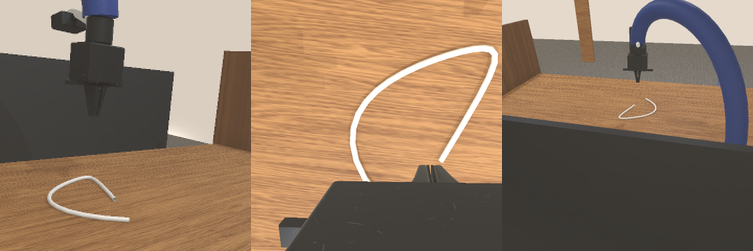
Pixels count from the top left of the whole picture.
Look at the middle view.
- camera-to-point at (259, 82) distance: 29.6 cm.
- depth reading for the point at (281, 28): 27.7 cm.
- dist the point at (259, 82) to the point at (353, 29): 12.1 cm.
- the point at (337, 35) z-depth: 27.0 cm.
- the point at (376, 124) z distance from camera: 28.7 cm.
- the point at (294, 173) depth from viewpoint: 31.8 cm.
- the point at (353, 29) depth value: 26.6 cm.
